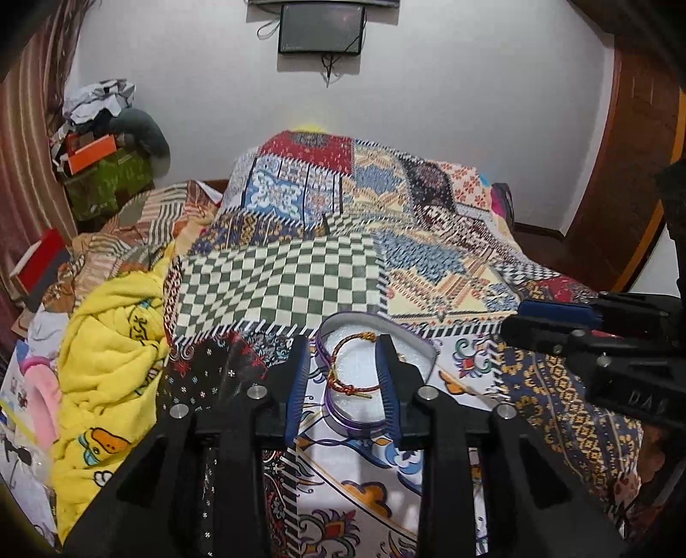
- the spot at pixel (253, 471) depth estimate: 48 mm
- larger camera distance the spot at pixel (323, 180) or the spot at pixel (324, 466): The spot at pixel (323, 180)
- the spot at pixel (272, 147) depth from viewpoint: 584 mm
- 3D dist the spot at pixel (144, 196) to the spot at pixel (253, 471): 1108 mm
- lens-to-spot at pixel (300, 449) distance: 159 mm
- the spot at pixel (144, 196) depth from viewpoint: 775 mm
